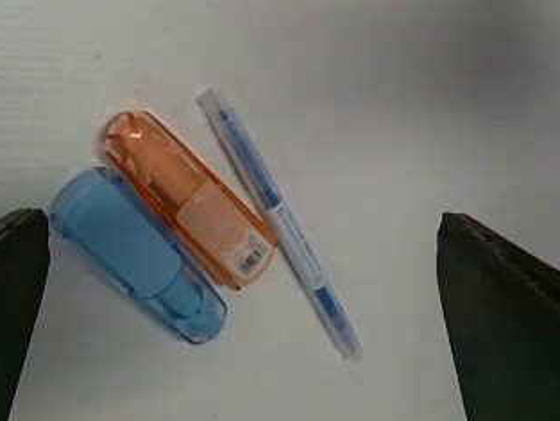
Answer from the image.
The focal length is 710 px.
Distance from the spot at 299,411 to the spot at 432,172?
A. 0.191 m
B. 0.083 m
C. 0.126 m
C
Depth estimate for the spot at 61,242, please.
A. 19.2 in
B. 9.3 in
B
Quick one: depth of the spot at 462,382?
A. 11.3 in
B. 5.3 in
B
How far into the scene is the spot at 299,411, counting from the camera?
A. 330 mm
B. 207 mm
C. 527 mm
A
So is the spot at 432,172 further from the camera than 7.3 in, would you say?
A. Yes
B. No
A
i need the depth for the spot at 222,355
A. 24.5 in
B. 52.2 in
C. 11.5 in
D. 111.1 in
C
